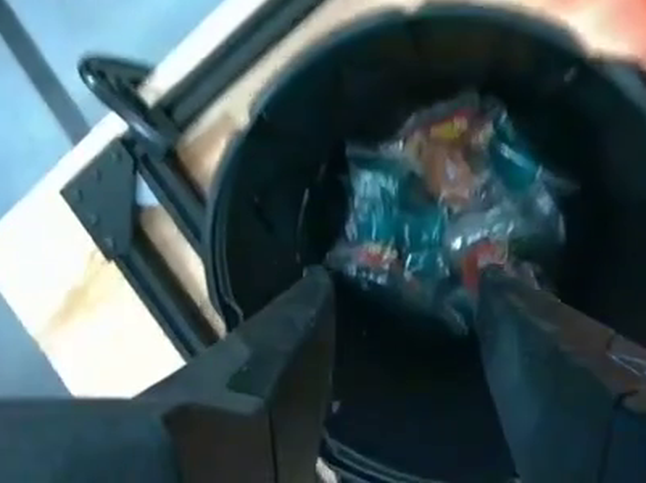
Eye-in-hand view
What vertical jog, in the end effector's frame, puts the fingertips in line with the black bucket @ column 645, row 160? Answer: Up by 0.7 cm
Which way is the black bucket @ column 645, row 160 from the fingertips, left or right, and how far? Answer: Right by 8.8 cm
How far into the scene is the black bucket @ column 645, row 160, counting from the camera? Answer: 17.9 cm
